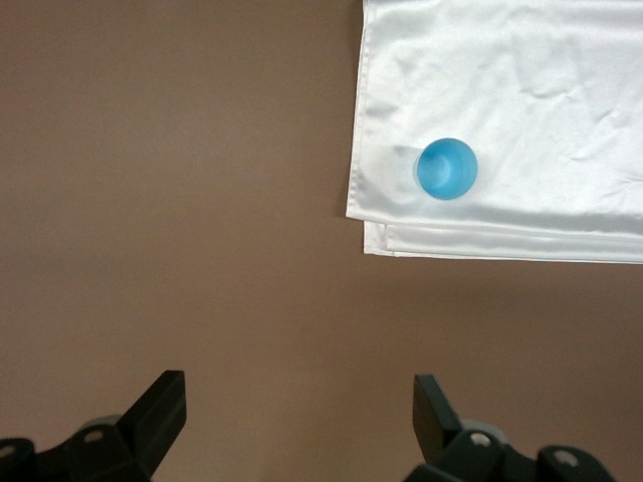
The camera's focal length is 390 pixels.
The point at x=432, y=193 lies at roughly 508 millimetres from the camera.
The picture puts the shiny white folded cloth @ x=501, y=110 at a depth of 539 millimetres.
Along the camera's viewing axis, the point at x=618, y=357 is 591 millimetres out.
